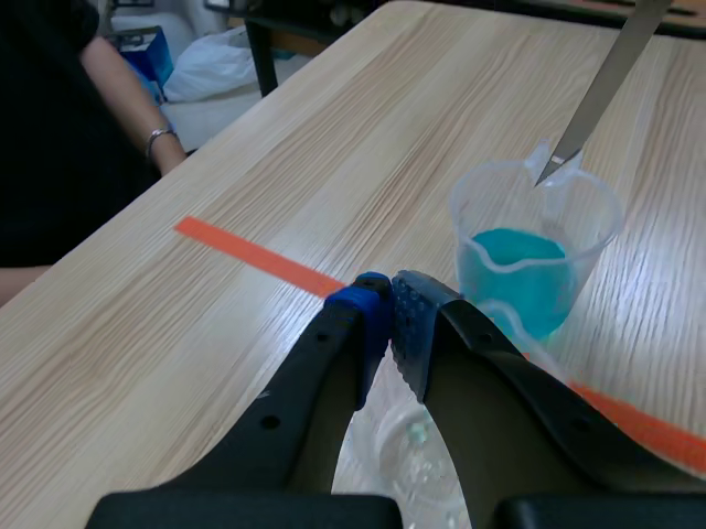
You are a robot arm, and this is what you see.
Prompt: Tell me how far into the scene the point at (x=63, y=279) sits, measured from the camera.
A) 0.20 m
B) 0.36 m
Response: B

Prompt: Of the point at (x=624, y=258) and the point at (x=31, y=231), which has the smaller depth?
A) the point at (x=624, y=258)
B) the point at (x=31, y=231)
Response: A

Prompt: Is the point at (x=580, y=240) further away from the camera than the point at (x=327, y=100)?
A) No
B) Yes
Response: A

